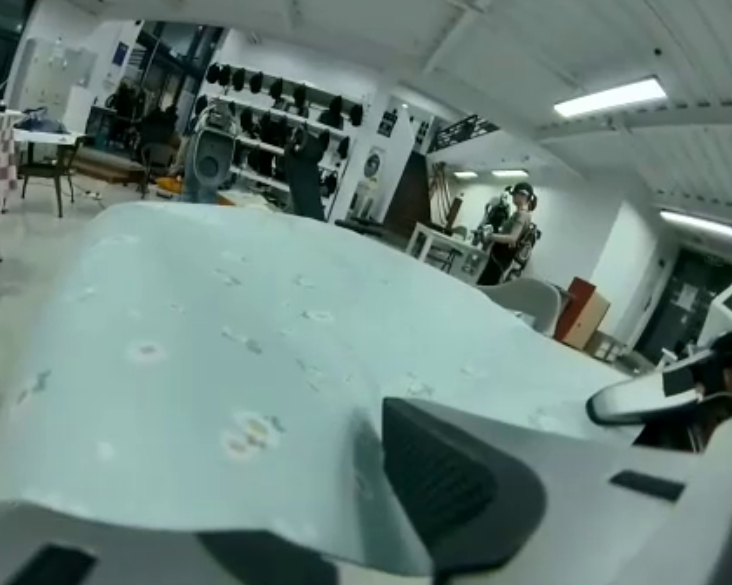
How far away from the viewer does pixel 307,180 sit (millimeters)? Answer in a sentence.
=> The distance between the lens and pixel 307,180 is 1369 mm.
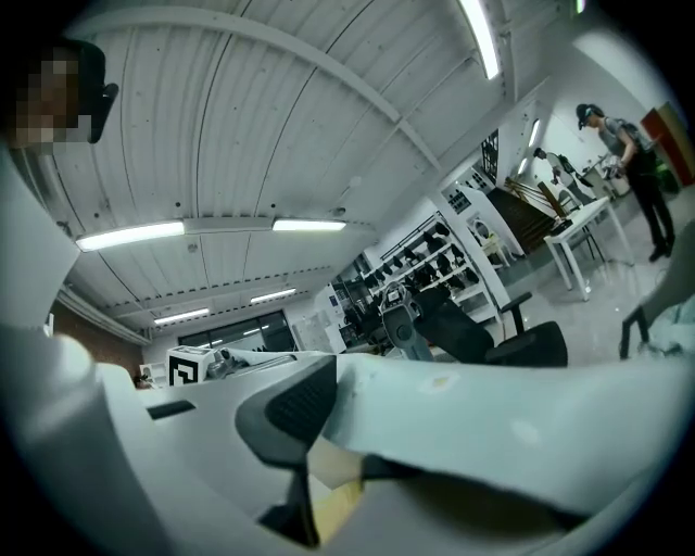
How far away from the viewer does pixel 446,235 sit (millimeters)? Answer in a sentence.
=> The distance between the lens and pixel 446,235 is 2260 mm.
